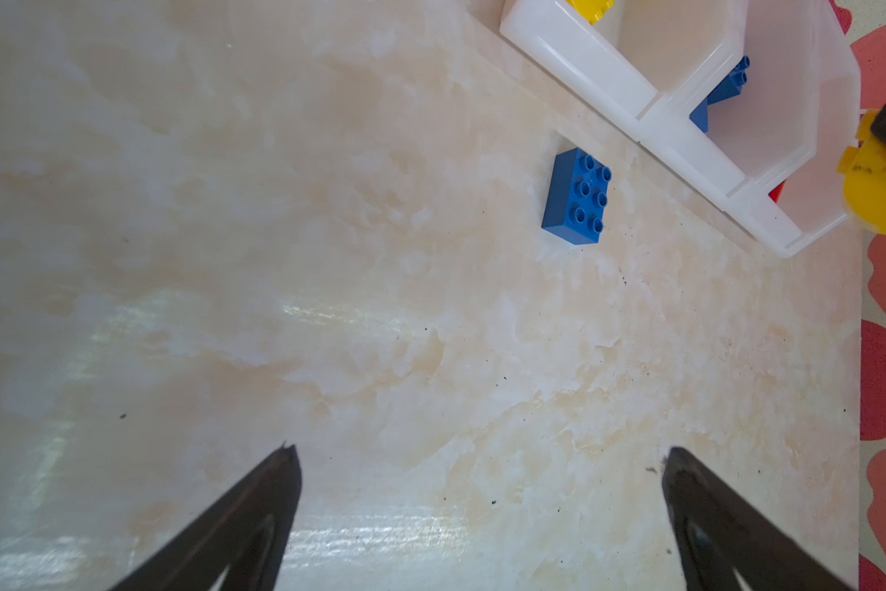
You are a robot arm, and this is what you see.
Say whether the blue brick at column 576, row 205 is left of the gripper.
No.
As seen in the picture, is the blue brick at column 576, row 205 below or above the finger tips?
In the picture, the blue brick at column 576, row 205 is above the finger tips.
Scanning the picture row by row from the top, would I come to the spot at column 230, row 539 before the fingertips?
No.
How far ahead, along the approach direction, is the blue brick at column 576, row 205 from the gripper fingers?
I'd say 15.2 centimeters.
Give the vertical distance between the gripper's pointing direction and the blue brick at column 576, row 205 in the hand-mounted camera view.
Around 0.9 centimeters up, I think.
